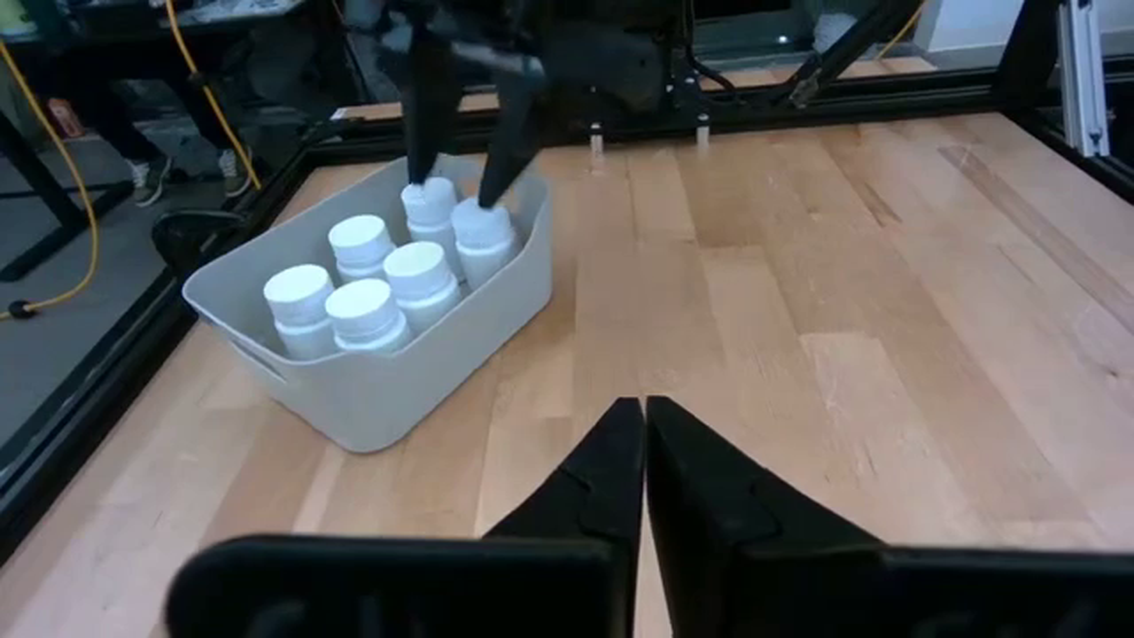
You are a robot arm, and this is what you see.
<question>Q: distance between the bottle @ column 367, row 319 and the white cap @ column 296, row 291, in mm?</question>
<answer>Approx. 52 mm</answer>
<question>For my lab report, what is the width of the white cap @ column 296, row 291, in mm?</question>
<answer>Approx. 35 mm</answer>
